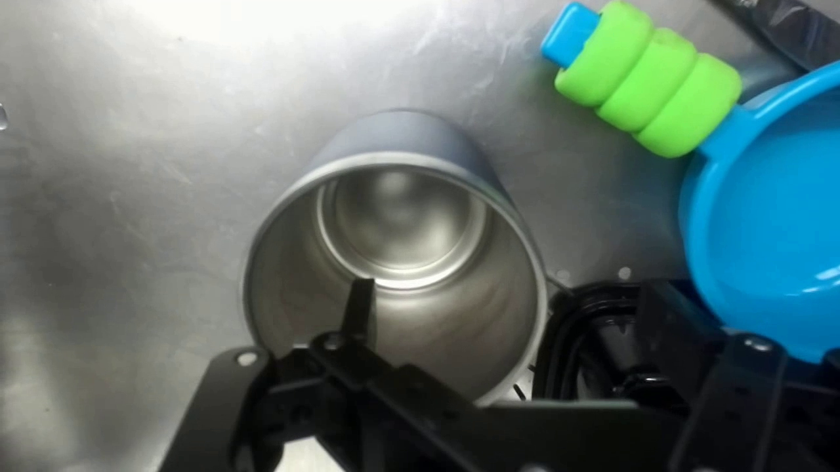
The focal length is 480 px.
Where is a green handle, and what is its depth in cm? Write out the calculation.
Position in the image: (650, 86)
Endpoints: (585, 41), (717, 125)
Size in pixels = √((717 − 585)² + (125 − 41)²) = 156 px
Physical size ≈ 5.3 cm
Distance = focal length × physical size ÷ size in pixels = 480 × 5.3 ÷ 156 = 16.3 cm
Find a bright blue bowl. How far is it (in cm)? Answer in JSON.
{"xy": [781, 189], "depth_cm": 21.5}
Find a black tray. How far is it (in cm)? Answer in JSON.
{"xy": [570, 328], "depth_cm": 23.5}
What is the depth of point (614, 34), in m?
0.16
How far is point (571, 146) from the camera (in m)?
0.21
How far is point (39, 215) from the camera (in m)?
0.23
